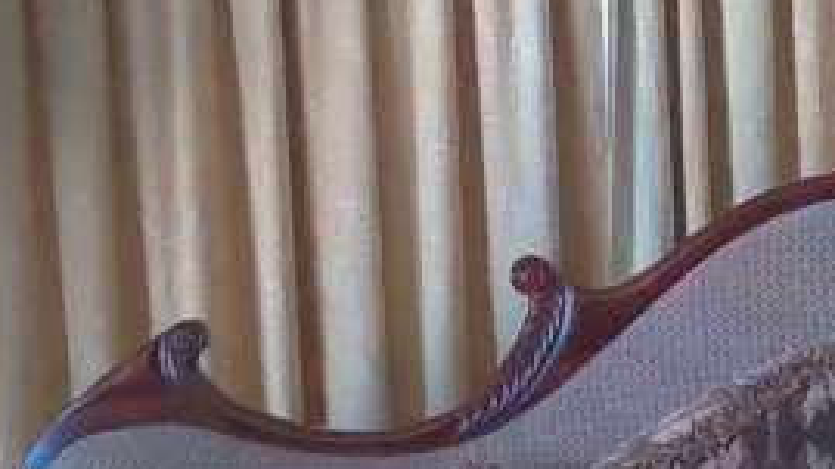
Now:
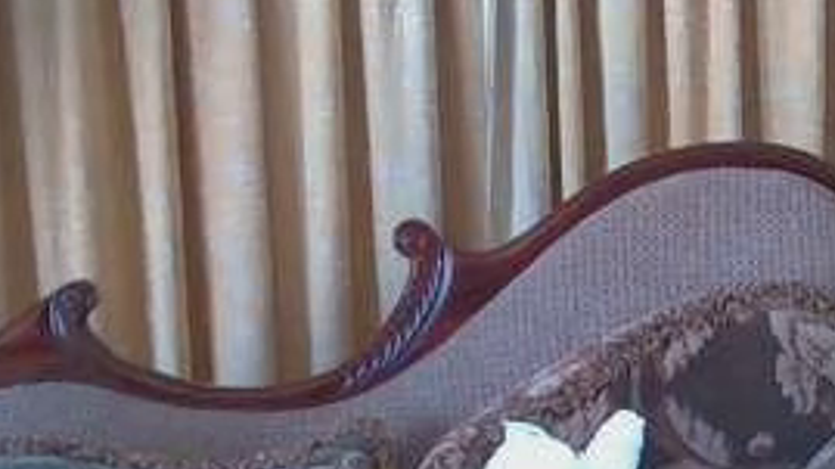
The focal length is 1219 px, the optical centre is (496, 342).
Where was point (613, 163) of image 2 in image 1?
[741, 194]
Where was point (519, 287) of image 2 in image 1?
[645, 325]
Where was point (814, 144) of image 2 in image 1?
out of view
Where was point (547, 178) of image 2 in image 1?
[671, 212]
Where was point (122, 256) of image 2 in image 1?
[235, 295]
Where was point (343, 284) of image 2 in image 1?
[458, 323]
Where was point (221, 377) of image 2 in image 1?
[334, 420]
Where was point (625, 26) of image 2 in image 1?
[751, 52]
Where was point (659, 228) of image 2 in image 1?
[794, 262]
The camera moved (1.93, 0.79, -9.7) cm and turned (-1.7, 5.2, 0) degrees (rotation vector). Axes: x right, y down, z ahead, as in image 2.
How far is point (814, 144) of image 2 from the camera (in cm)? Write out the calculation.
Same point in image 1: out of view, so can't triangulate
Estimated depth ≈ 250.3 cm
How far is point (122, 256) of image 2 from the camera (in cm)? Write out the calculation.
Same point in image 1: (235, 295)
Lens distortion: small
Without the rotation = (235, 295) rotated by (1.7, -5.2, 0) degrees = (116, 257)
Disparity in x = 116 - 122 = -6 px, too small to triangulate
Estimated depth ≈ 251.4 cm
